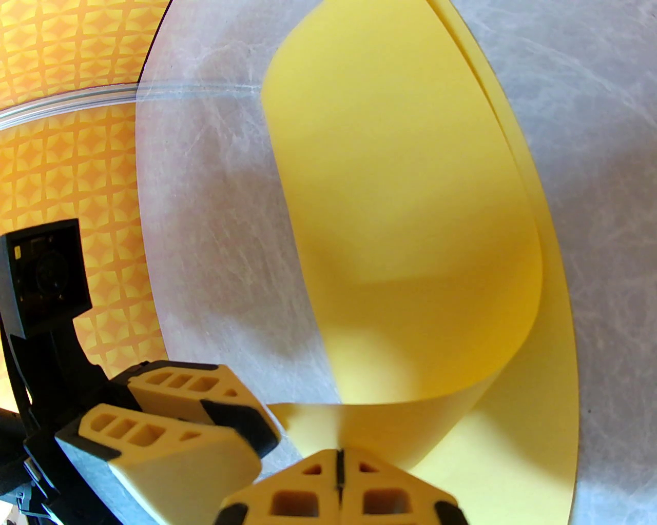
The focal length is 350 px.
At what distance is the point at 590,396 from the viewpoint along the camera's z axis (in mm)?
62

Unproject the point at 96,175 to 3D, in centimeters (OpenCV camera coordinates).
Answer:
(-46.1, -20.8, 51.5)

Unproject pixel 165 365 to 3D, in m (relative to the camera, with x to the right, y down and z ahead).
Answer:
(-0.070, 0.035, 0.128)

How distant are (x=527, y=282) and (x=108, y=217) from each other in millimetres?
682

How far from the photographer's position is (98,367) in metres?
0.134

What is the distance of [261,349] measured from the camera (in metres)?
0.205

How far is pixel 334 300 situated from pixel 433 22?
106mm

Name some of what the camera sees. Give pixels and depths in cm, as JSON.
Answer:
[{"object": "paper", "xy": [400, 180], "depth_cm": 9.8}]

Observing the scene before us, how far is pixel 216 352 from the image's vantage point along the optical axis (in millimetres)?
288

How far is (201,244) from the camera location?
25.5cm

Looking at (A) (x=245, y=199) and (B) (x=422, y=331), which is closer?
(B) (x=422, y=331)

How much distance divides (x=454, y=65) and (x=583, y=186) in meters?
0.046

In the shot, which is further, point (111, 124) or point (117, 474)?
point (111, 124)

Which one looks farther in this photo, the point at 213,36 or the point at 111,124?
the point at 111,124

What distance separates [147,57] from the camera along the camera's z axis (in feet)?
1.439

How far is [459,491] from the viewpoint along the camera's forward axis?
0.101 metres

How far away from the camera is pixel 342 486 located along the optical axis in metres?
0.069

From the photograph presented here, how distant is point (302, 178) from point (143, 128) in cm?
44.8
